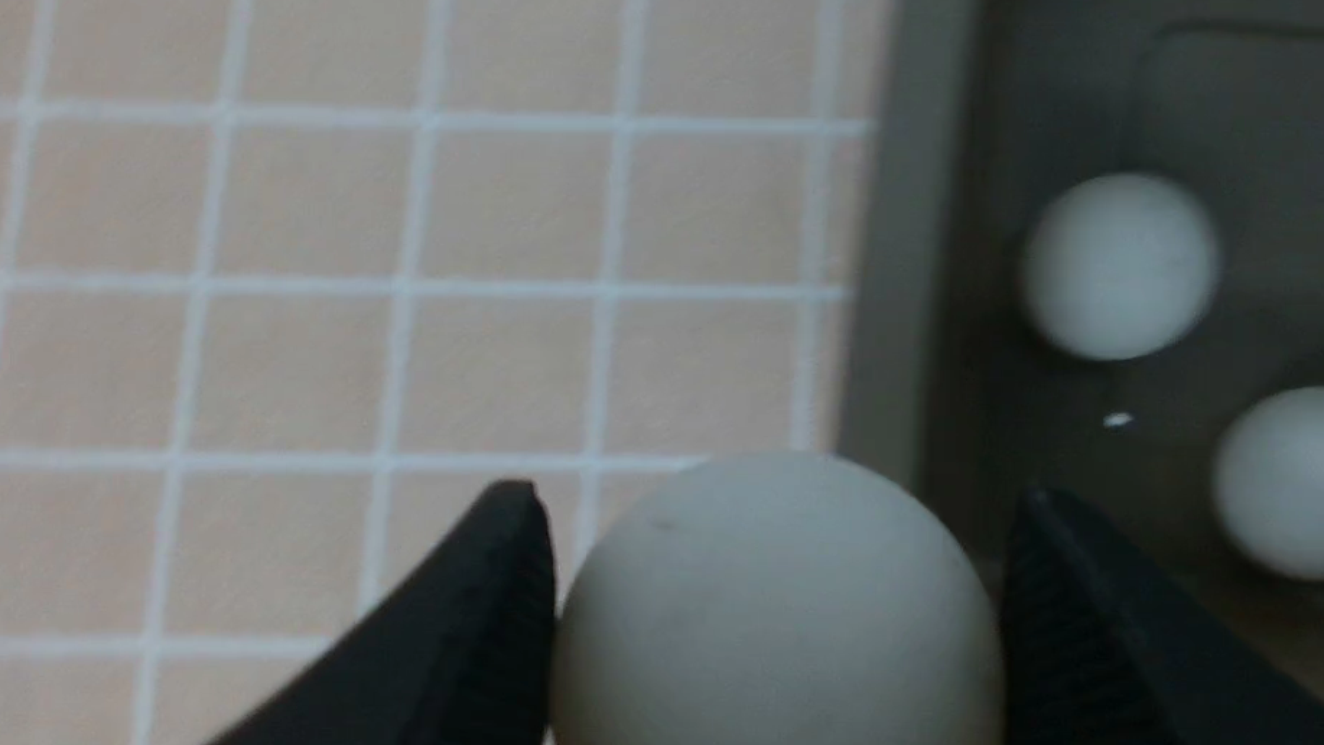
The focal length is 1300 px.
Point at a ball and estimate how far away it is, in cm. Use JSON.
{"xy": [777, 634], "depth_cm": 10.0}
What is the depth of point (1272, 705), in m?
0.080
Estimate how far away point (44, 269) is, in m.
0.305
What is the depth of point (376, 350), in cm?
30.0
